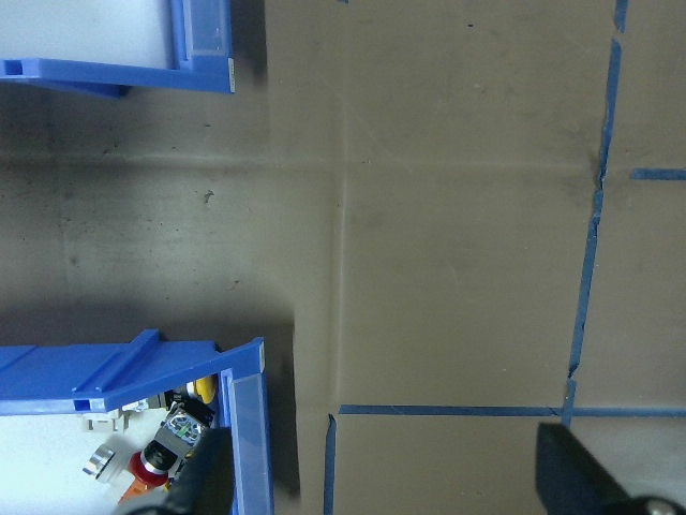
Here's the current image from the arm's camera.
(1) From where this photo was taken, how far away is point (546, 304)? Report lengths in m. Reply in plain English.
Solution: The estimated depth of point (546, 304) from the camera is 0.476 m.
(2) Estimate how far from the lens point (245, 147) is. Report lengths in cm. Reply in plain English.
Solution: From the viewpoint of this photo, point (245, 147) is 43.8 cm away.
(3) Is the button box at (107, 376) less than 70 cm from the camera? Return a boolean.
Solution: true
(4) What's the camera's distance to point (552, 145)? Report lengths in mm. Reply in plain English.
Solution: Measured from the camera, point (552, 145) is 444 mm away.
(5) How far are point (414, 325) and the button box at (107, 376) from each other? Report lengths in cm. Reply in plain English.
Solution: The vector from point (414, 325) to the button box at (107, 376) has a length of 26.7 cm.
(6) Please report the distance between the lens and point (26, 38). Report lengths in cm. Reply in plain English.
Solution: The range from the camera to point (26, 38) is 40.0 cm.
